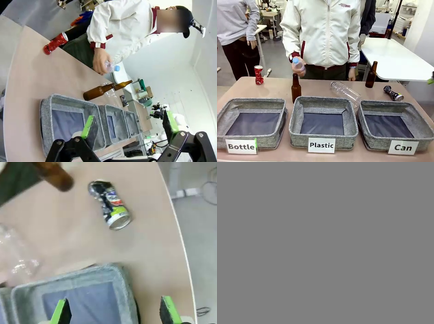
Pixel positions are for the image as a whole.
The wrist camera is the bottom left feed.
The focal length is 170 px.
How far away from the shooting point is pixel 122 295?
35.5 cm

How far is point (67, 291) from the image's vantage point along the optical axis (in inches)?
15.65

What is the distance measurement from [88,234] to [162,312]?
0.320 m

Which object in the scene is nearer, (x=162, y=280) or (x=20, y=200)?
(x=162, y=280)

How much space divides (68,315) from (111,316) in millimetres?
261

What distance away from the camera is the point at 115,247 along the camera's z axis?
39.3 cm

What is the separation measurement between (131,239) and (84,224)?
0.420ft

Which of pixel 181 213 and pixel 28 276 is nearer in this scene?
pixel 28 276

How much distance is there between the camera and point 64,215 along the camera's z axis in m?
0.450

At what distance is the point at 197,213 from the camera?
112.2cm

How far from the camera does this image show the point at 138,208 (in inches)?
15.43

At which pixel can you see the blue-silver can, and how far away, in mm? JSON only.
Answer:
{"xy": [111, 203], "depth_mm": 369}

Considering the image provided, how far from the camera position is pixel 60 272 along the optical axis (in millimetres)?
426

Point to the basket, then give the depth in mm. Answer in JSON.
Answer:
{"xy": [124, 282], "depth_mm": 287}

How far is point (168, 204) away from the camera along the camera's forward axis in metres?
0.373

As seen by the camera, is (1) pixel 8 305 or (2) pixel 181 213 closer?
(1) pixel 8 305

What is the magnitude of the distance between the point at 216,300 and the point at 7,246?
1291 millimetres

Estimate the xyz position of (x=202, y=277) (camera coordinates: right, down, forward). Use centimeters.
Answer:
(66.9, 23.8, 104.3)

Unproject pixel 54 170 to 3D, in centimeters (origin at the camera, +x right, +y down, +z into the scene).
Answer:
(-13.2, -18.1, 37.0)
